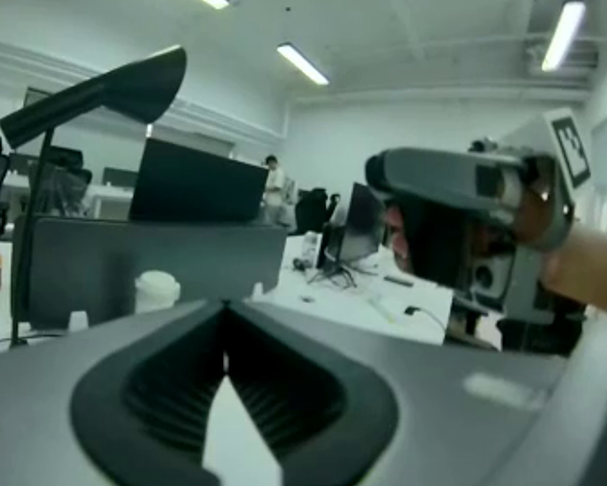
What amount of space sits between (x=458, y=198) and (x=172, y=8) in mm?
4208

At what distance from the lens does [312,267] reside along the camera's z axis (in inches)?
58.83

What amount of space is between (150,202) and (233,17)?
3665 millimetres

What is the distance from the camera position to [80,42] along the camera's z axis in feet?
6.095

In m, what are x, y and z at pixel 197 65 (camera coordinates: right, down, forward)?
(-1.540, -2.747, 3.384)

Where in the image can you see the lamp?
(99, 96)

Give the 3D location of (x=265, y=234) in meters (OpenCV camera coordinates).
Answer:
(-0.126, -0.026, 0.931)

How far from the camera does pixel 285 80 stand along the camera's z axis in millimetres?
4878

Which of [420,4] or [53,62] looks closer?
[53,62]

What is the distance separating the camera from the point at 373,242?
171.1 centimetres

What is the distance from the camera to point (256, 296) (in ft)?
3.149

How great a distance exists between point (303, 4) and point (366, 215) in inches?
119.82

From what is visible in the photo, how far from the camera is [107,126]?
2686 mm

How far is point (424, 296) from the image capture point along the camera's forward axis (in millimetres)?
1394

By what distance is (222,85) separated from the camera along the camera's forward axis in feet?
12.919

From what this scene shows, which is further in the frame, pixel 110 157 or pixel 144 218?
pixel 110 157

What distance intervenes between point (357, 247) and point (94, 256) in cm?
119.9

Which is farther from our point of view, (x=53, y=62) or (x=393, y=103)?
(x=393, y=103)
